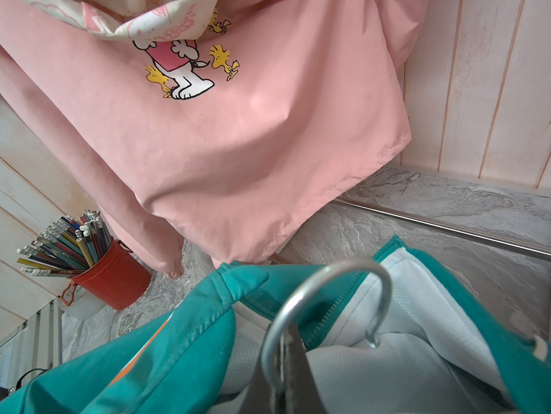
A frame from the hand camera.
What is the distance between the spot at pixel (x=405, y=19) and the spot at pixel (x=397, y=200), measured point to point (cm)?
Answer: Somewhere around 26.7 centimetres.
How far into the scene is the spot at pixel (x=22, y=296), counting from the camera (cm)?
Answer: Roughly 56.3 centimetres from the viewpoint.
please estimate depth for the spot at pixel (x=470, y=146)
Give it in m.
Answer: Approximately 0.401 metres.
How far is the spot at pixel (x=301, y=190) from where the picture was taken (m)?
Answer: Approximately 0.335 metres.
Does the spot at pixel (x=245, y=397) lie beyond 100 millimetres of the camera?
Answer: no
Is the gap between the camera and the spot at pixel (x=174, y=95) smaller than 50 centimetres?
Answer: yes
